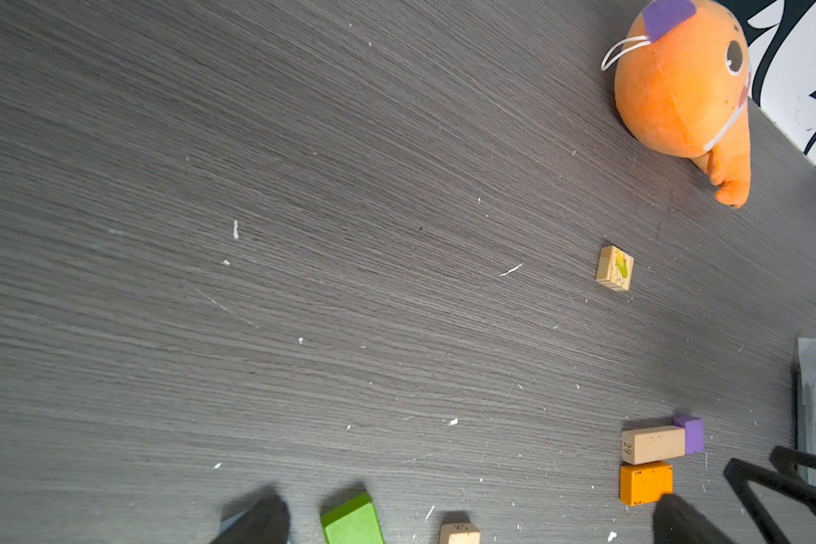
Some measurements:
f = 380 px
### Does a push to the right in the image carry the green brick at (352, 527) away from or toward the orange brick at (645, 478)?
toward

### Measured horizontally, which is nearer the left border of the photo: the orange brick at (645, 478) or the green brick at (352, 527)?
the green brick

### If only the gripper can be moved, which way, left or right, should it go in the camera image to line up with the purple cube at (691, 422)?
right

